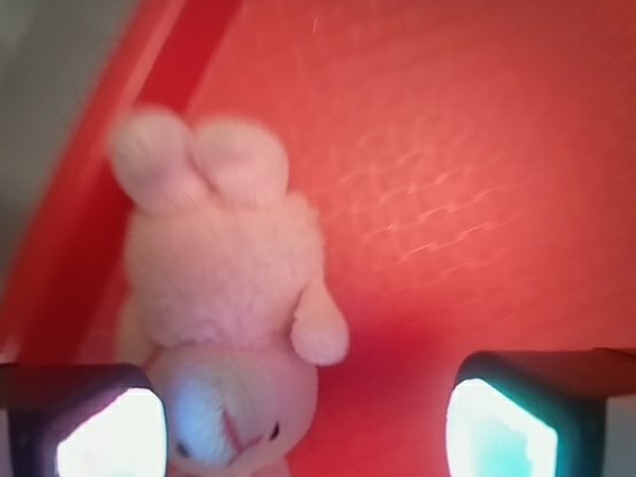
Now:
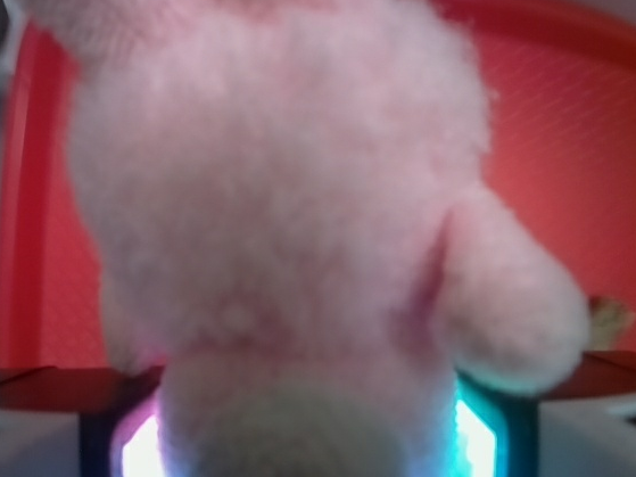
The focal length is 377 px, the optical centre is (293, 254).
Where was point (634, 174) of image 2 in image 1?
out of view
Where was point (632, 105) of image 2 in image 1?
out of view
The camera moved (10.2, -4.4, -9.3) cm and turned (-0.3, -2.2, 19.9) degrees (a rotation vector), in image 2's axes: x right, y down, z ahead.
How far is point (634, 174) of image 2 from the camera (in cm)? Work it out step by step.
Match in image 1: out of view, so can't triangulate
Estimated depth ≈ 19.0 cm
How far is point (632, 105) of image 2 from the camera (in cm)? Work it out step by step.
Match in image 1: out of view, so can't triangulate
Estimated depth ≈ 18.7 cm
